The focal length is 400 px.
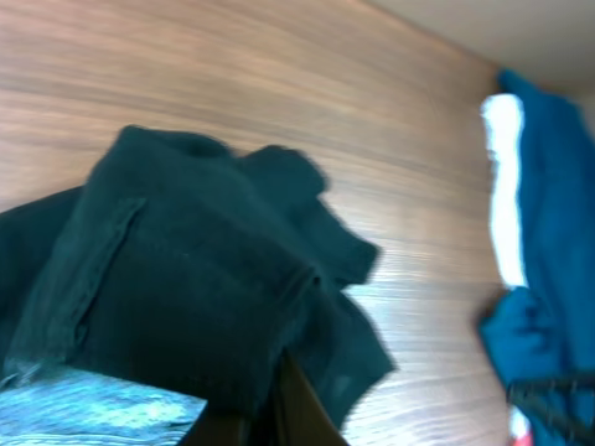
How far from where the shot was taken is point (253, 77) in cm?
42.7

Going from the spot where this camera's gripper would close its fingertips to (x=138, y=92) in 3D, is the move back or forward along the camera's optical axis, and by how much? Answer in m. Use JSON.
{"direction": "forward", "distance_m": 0.257}

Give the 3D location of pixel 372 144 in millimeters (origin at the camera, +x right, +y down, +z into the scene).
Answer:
(93, -99, 514)

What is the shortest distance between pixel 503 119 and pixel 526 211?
15.3cm

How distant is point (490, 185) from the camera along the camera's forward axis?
2.144 feet

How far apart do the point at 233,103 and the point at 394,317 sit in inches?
12.06

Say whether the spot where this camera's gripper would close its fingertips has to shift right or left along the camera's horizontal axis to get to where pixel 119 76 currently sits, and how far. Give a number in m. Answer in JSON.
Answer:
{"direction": "left", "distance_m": 0.150}

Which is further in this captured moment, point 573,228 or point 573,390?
point 573,228

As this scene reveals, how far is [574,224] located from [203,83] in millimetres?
647

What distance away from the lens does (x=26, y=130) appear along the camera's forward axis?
29.5cm

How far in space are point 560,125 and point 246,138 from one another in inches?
24.41

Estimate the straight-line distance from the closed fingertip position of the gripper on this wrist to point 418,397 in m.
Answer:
0.453

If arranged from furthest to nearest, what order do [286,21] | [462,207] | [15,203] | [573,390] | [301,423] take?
1. [462,207]
2. [286,21]
3. [573,390]
4. [15,203]
5. [301,423]

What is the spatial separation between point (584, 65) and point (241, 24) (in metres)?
0.645

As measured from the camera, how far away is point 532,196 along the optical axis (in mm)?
665

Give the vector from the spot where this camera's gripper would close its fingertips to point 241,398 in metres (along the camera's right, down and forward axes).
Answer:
(-0.002, -0.004, -0.027)

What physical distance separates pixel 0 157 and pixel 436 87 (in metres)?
0.563

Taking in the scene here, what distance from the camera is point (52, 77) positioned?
312mm

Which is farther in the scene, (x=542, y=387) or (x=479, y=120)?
(x=479, y=120)

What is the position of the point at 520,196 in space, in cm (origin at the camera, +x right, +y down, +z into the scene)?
(35.0, -4.2, 65.8)

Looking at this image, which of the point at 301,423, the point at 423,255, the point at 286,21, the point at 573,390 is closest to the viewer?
the point at 301,423

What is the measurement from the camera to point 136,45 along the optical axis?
0.358m

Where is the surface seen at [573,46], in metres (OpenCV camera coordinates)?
(0.445, -0.286, 0.680)

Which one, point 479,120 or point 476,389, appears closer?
point 476,389

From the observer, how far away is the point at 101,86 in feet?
1.094

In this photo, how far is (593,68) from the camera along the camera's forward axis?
752 millimetres

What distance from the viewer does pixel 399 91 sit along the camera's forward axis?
56.3 cm
